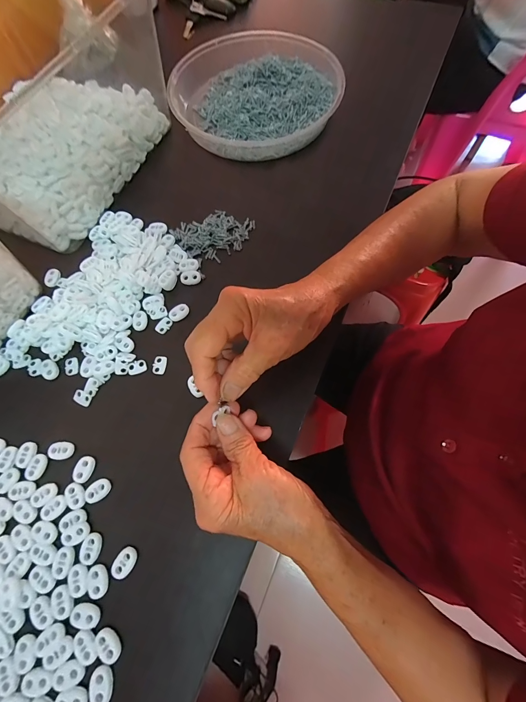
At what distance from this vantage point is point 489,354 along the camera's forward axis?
0.241 meters

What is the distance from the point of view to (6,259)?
0.972ft

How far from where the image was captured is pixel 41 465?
0.275m

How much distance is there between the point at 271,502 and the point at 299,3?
86.8cm

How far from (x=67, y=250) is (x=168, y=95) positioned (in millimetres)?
241

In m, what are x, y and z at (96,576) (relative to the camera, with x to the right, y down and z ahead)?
(-0.134, 0.181, 0.241)

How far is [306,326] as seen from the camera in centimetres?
21.6

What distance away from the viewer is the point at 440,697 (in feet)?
0.679

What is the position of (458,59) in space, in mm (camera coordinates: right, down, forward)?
(506, -756, 779)

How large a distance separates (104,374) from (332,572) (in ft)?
0.853

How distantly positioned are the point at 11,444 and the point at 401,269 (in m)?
0.403

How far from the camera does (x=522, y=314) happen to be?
0.218m

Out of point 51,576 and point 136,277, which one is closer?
point 51,576

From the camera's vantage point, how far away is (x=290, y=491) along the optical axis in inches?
7.87

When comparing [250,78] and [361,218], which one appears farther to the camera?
[250,78]

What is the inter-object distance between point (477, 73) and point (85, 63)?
37.55 inches

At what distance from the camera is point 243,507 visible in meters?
0.192

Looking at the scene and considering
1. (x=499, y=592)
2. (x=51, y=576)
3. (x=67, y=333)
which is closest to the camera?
(x=499, y=592)

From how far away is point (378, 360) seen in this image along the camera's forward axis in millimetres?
446

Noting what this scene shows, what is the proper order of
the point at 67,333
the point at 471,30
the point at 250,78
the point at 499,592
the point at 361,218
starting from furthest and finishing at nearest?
1. the point at 471,30
2. the point at 250,78
3. the point at 361,218
4. the point at 67,333
5. the point at 499,592

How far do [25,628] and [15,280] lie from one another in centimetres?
30.6

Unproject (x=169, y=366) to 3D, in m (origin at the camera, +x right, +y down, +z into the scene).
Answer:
(-0.096, 0.016, 0.306)

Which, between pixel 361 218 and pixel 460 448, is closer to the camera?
pixel 460 448
